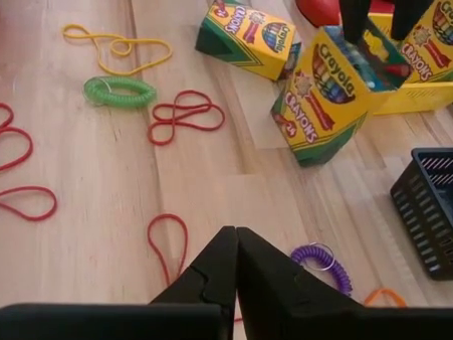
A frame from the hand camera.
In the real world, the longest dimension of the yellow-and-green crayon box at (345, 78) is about 11 cm.
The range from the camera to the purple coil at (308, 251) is 25 cm.
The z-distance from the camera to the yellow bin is 34 cm.
